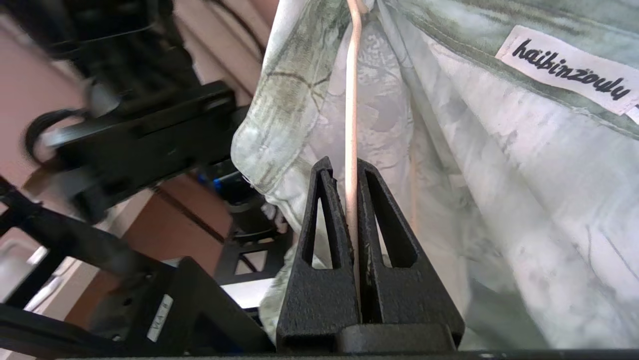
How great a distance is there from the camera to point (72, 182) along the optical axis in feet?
0.613

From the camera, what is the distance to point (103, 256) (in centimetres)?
29.3

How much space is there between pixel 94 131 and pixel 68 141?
0.047 feet

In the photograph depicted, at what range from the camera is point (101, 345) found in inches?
9.50

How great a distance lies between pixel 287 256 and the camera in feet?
1.823

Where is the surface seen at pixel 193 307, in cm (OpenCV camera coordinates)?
(-12.9, 12.9, 32.4)

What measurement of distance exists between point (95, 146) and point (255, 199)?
0.434 meters

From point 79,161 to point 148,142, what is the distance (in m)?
0.040

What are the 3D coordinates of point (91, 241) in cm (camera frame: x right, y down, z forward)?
(-20.7, 5.5, 28.7)

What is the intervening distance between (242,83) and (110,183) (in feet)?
4.111

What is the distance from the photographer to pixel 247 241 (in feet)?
2.144

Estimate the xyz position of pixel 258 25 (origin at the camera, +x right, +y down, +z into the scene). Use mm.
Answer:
(-246, -628, 1286)

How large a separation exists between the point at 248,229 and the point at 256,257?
6.1 cm

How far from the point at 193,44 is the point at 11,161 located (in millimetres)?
773

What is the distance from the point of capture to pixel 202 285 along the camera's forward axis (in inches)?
13.54

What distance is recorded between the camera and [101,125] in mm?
194

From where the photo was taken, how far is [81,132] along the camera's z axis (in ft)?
0.619

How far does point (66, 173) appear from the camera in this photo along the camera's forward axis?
188 millimetres
